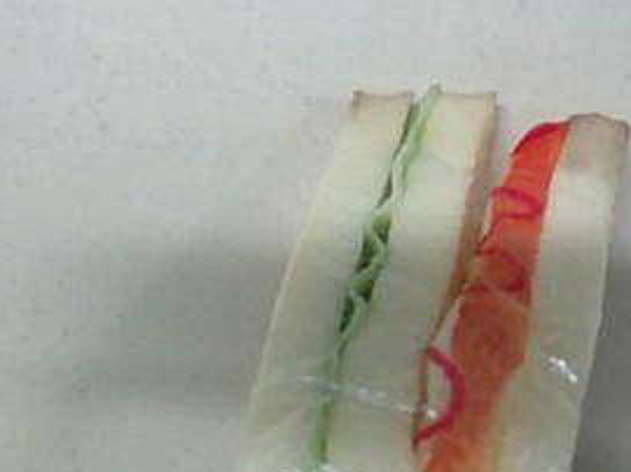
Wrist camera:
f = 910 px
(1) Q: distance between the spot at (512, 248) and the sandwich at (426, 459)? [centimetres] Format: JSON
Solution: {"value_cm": 3.6}
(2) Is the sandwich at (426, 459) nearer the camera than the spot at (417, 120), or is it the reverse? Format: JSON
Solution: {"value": "sandwich at (426, 459)"}
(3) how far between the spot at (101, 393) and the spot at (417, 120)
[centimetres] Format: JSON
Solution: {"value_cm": 8.5}
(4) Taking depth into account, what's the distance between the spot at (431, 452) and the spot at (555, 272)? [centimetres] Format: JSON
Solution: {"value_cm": 3.4}
